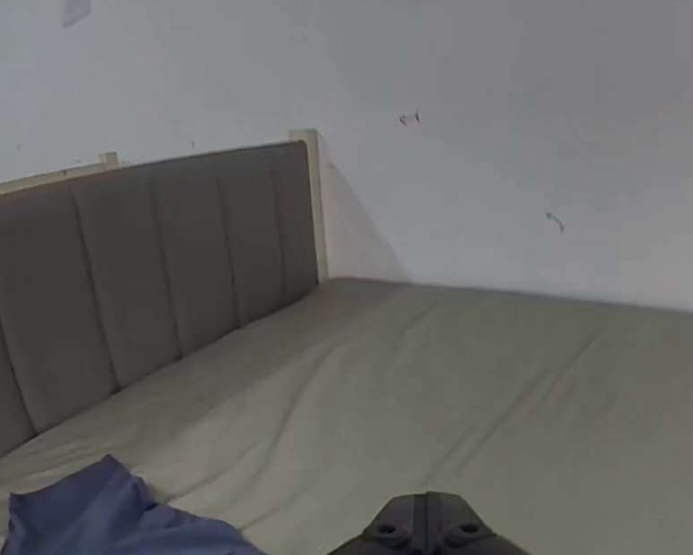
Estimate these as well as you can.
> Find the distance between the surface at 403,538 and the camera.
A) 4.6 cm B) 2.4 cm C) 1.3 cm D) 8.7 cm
D
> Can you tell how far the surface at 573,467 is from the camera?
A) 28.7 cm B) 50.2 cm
B
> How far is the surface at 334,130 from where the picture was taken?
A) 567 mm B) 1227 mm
B
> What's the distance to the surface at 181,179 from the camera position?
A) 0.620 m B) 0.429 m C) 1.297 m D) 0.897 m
D
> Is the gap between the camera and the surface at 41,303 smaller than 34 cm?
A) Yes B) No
B
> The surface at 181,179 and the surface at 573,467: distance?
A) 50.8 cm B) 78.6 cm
B
